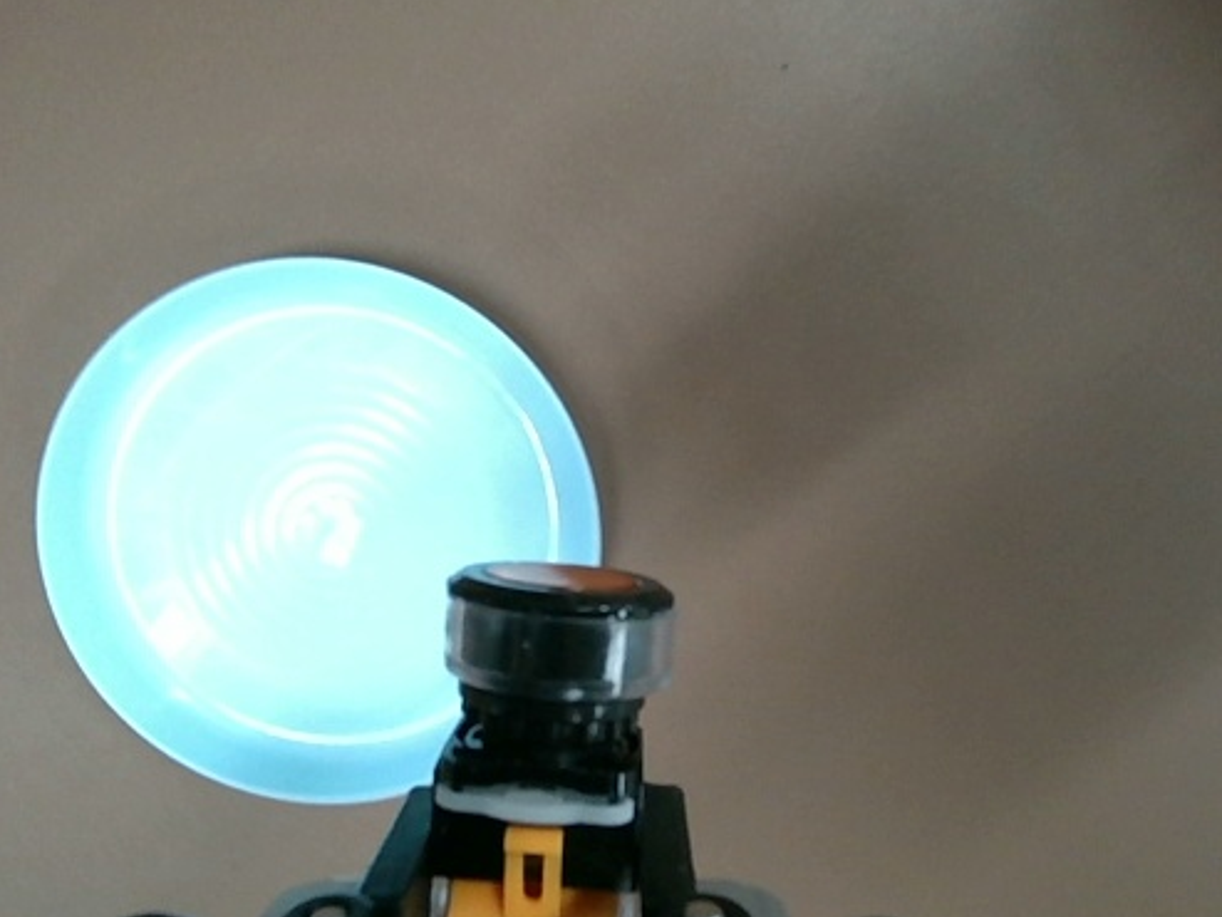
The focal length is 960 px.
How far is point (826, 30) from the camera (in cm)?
31.7
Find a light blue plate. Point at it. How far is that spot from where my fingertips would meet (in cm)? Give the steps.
Where the fingertips would meet: at (540, 874), depth ≈ 16.4 cm
Light blue plate: at (308, 437), depth ≈ 32.6 cm
Ahead = object depth - fingertip depth = 32.6 - 16.4 = 16.2 cm
Right of the fingertips ≈ -8.9 cm
Down from the fingertips ≈ -8.7 cm
Straight-line distance = √(ahead² + right² + down²) = √(16.2² + (-8.9)² + (-8.7)²) = 20.4 cm
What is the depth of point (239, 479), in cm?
32.7
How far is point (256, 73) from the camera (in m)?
0.31
